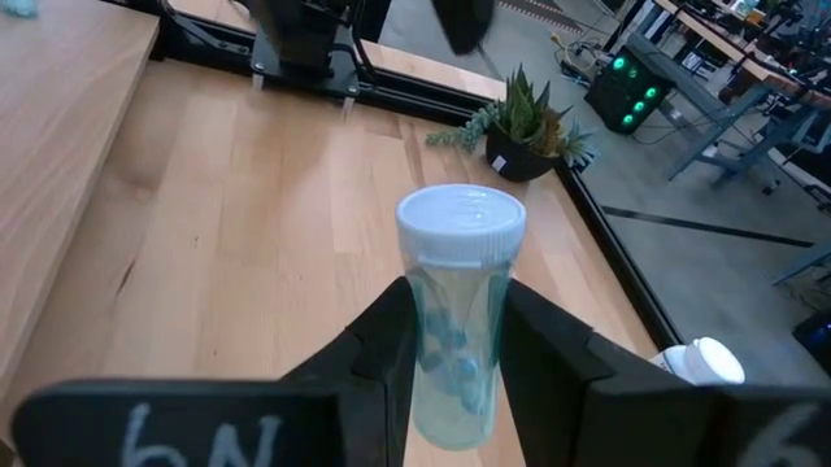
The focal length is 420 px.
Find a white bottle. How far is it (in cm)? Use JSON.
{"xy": [703, 362], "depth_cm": 32.6}
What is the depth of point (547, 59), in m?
3.93
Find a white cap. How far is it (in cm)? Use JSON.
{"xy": [460, 219], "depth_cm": 8.3}
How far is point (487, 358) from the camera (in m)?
0.09
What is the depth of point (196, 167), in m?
0.37
